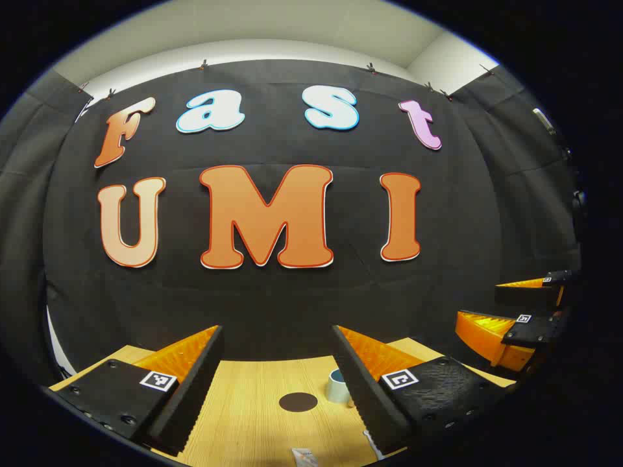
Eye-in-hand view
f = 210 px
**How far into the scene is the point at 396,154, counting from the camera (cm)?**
approx. 74.1 centimeters

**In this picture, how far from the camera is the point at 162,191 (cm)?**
approx. 55.3 centimeters

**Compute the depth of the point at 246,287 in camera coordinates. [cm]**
approx. 60.1 centimeters

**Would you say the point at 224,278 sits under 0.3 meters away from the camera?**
no

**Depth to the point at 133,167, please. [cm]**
approx. 52.9 centimeters

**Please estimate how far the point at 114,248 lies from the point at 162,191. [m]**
approx. 0.322 meters

